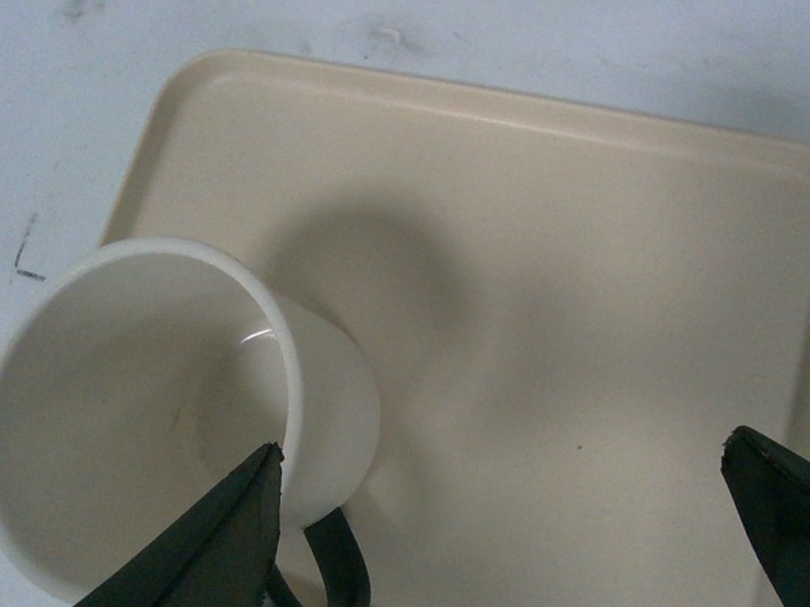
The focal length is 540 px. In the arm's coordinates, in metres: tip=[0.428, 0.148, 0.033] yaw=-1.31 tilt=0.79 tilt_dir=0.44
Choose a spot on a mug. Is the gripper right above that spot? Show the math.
Mug: at (162, 402)
Going straight down, the gripper lands at: (505, 454)
Gap right in the picture ≈ -0.135 m
Gap up in the picture ≈ 0.018 m
Picture right, in the arm's axes = (cos(yaw), sin(yaw)) = (cos(-1.31), sin(-1.31)) = (0.258, -0.966)
Picture up, in the arm's axes = (-sin(yaw), cos(yaw)) = (0.966, 0.258)
Move = gap right × picture right + gap up × picture up = -0.135 × (0.258, -0.966) + 0.018 × (0.966, 0.258) = (-0.017, 0.135) m
New position = tip + move = (0.428, 0.148) + (-0.017, 0.135) = (0.411, 0.283) m
Length of the move = √((-0.017)² + 0.135²) = 0.136 m
Lined up (within 0.02 m)? 0.136 ≥ 0.02, so no
